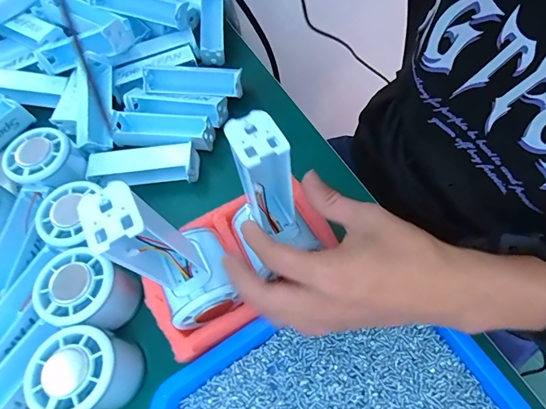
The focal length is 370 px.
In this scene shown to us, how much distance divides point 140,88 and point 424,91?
11.18 inches

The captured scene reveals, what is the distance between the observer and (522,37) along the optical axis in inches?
8.54

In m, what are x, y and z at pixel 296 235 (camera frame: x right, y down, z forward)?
(0.018, 0.022, 0.264)

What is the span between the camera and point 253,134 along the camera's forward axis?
19.1 cm

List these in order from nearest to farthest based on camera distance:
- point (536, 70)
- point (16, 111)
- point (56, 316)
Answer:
point (536, 70) → point (56, 316) → point (16, 111)

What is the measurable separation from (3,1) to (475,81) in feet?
1.625

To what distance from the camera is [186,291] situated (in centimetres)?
25.6

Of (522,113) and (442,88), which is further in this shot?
(442,88)

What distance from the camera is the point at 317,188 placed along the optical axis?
9.47 inches

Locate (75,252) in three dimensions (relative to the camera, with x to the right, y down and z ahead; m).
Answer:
(-0.148, 0.036, 0.293)

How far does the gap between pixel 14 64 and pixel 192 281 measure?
1.248 ft

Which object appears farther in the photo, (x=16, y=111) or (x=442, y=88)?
(x=16, y=111)

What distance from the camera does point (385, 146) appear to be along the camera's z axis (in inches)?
16.82

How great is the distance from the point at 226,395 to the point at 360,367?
101 millimetres

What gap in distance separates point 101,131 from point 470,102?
34.5 centimetres

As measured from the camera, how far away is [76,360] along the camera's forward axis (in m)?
0.257

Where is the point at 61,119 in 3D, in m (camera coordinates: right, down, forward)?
(-0.219, -0.089, 0.406)

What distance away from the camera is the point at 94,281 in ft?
0.925

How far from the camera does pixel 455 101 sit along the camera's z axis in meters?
0.280

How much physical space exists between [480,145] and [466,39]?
0.089m

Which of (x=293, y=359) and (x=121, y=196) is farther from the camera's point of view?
(x=293, y=359)

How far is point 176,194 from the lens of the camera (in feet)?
1.260

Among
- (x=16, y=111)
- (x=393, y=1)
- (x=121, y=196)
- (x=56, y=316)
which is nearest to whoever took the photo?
(x=121, y=196)
